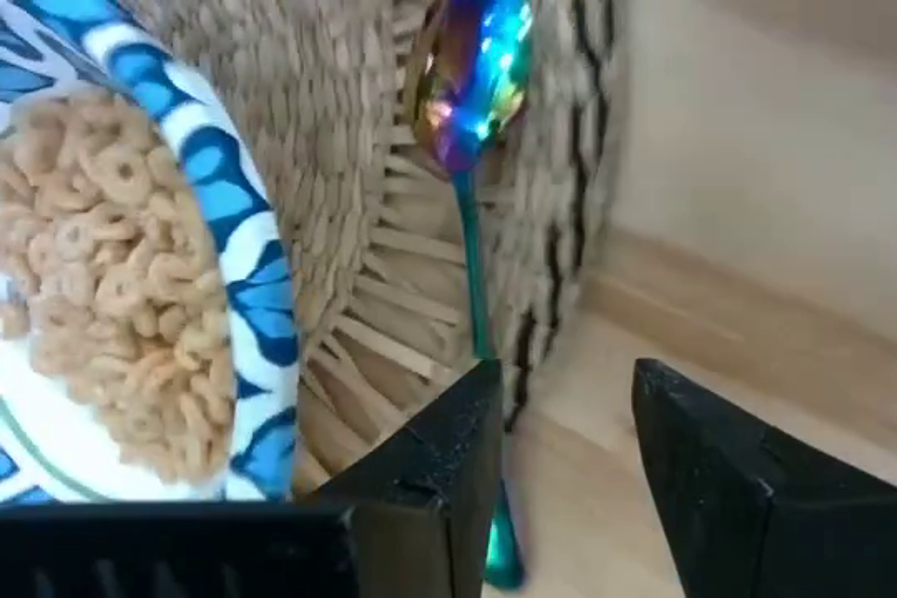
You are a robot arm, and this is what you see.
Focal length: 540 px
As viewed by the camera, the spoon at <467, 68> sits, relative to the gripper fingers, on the left.
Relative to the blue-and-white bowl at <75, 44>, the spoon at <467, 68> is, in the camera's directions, 86 millimetres right, 1 millimetre down and 11 millimetres forward.
